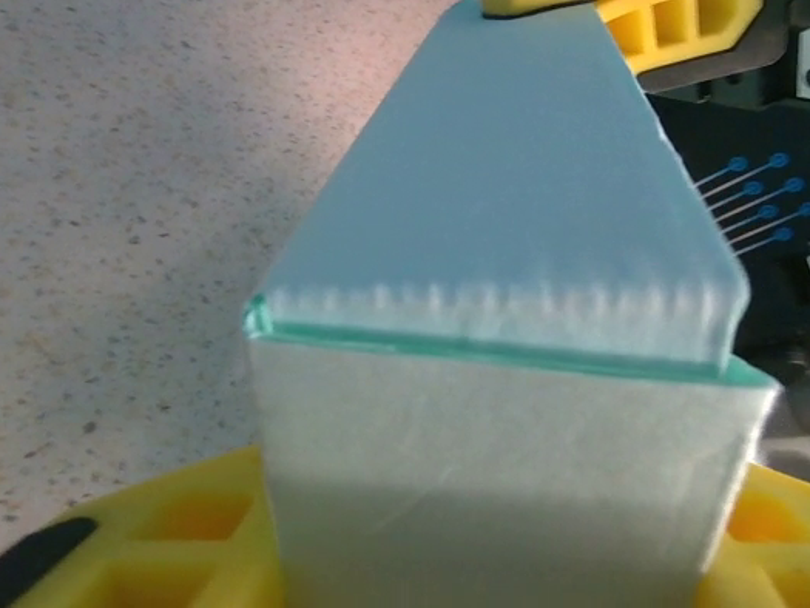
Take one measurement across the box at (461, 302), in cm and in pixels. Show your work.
True size ~ 4.0 cm
Edge pixels: (249, 302), (747, 302)
Size in the image = 747 - 249 = 498 px
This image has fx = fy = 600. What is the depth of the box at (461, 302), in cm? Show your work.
Distance from the camera = focal length * true size / size in the image = 600 * 4.0 / 498 = 4.8 cm
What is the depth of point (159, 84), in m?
0.268
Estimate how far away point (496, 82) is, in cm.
9.3
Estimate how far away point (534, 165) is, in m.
0.066
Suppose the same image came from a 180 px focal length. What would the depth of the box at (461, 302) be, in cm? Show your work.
Distance from the camera = focal length * true size / size in the image = 180 * 4.0 / 498 = 1.4 cm
